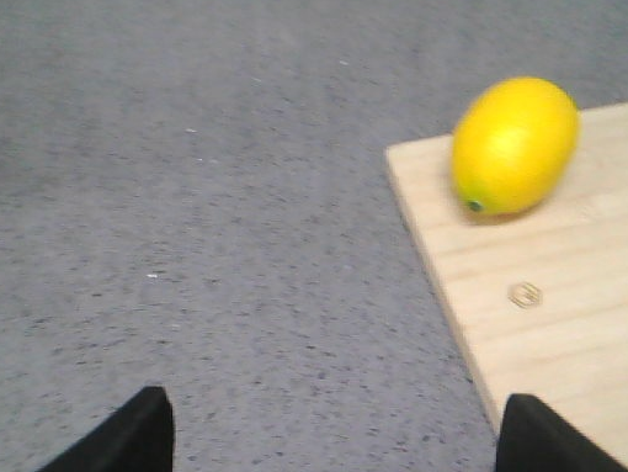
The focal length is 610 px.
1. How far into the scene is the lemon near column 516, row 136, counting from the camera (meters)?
0.320 meters
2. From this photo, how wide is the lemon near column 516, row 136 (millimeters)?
62 millimeters
